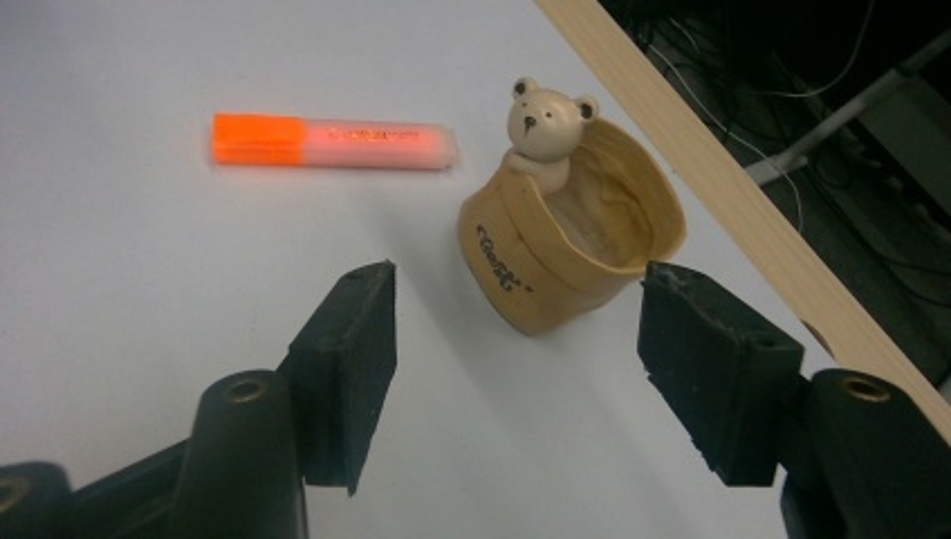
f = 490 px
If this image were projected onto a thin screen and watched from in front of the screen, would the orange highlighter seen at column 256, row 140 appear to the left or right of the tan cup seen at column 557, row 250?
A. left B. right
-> A.
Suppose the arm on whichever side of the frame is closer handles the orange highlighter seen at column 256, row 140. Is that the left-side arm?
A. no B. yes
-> B.
